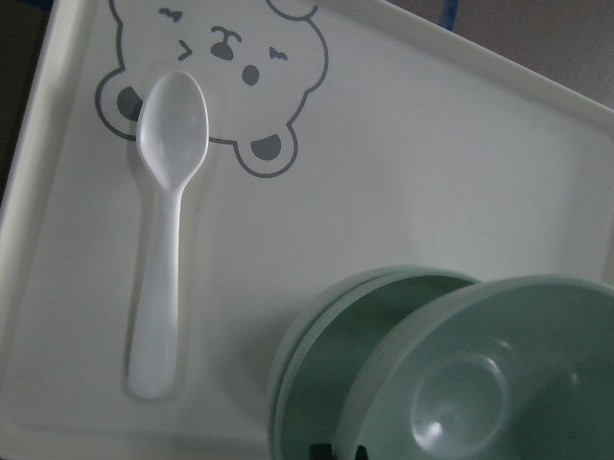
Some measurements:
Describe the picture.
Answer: A white spoon and pale green bowls are on a white tray decorated with a winking cartoon bear face.
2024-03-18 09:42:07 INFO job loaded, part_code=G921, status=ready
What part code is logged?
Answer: The logged part code is G921.
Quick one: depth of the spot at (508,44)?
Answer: 29.2cm
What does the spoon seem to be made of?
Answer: It seems to be made of plastic.
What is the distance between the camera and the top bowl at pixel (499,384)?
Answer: 19.8cm
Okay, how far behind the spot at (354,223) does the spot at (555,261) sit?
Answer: 5.3cm
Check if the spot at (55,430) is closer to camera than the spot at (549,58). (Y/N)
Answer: Y
